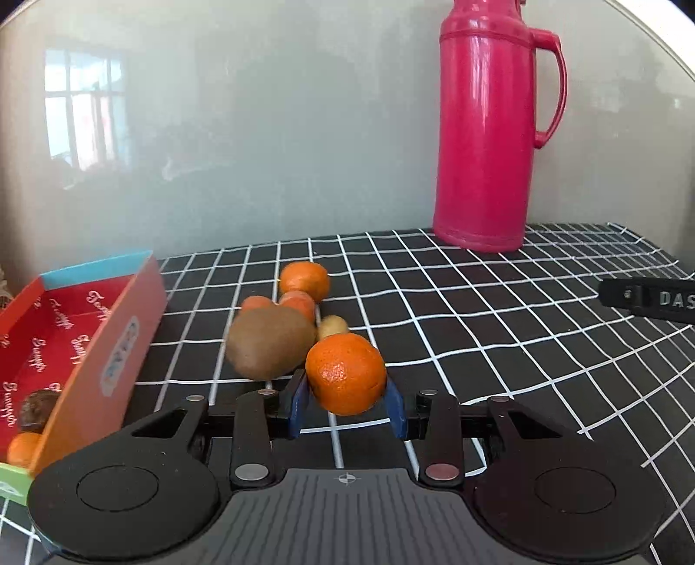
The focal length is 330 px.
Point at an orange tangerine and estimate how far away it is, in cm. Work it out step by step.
Position in the image: (345, 373)
Edge pixels: (328, 336), (365, 410)
Span in pixels = sqrt((365 - 328)**2 + (410 - 336)**2) = 83 px
Real span ~ 3.6 cm
Depth = focal length * real span / span in pixels = 330 * 3.6 / 83 = 14.3 cm
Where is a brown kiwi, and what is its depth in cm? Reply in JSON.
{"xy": [270, 341], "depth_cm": 19.2}
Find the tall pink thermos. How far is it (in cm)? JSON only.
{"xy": [487, 126], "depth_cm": 31.9}
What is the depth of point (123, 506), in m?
0.041
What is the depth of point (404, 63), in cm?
35.9
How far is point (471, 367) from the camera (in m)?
0.217
